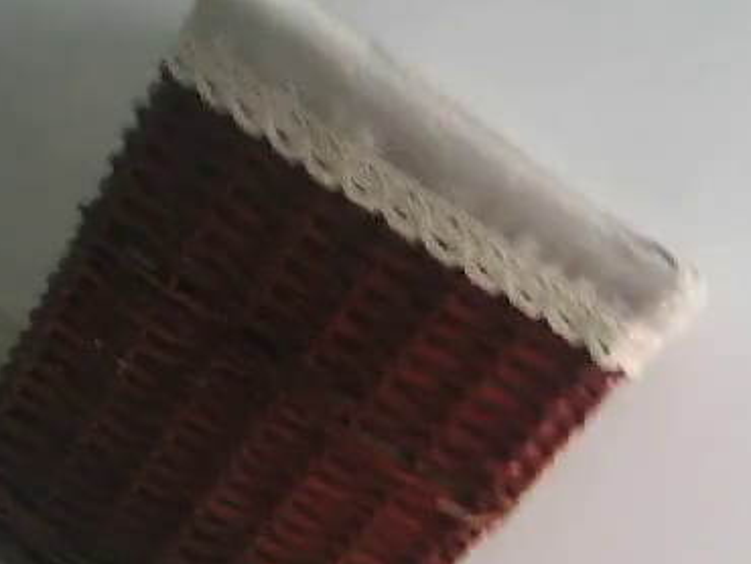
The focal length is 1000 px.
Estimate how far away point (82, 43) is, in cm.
73.0
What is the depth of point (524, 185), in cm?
46.0
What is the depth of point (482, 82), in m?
0.674
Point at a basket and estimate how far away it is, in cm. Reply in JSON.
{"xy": [260, 412], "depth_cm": 52.8}
